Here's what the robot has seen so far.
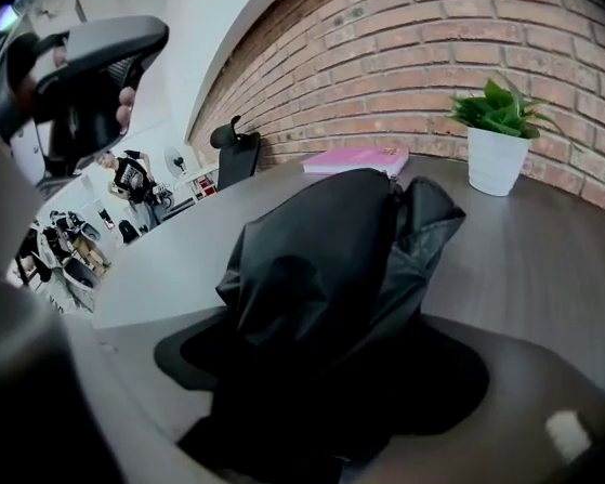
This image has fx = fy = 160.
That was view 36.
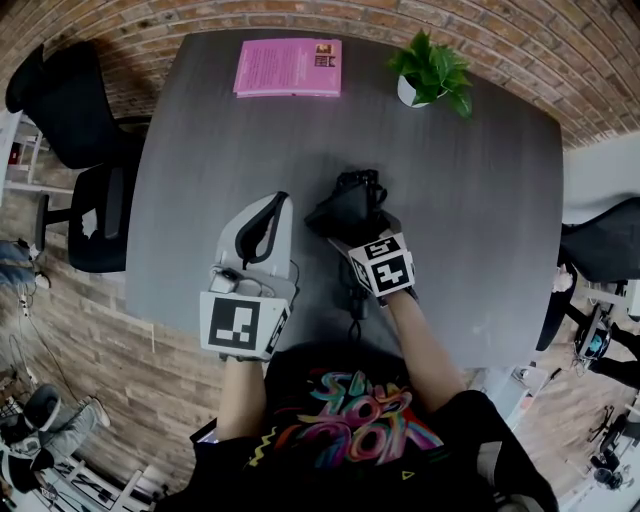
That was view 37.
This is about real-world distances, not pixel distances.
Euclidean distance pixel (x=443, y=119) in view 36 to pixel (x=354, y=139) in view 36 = 27.9 centimetres
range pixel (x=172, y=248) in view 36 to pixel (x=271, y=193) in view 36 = 22.7 centimetres
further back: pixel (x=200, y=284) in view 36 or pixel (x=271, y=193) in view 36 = pixel (x=271, y=193) in view 36
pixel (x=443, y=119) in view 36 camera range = 24.6 centimetres
